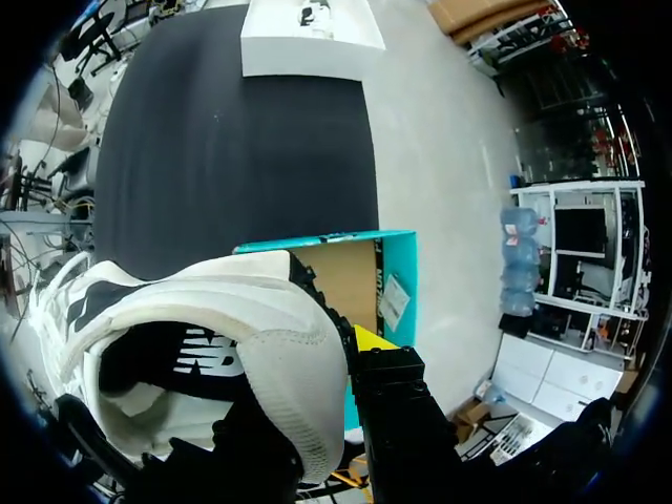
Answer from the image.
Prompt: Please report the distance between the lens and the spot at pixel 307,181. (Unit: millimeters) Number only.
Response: 448

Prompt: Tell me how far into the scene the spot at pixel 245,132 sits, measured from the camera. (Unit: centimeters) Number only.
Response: 39.5

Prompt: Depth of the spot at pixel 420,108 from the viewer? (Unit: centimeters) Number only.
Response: 145.6

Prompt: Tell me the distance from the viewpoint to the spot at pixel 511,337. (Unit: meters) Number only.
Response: 1.905

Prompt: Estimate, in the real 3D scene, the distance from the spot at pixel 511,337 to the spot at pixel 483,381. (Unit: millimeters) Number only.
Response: 722

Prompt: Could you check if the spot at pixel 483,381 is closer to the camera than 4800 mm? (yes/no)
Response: yes

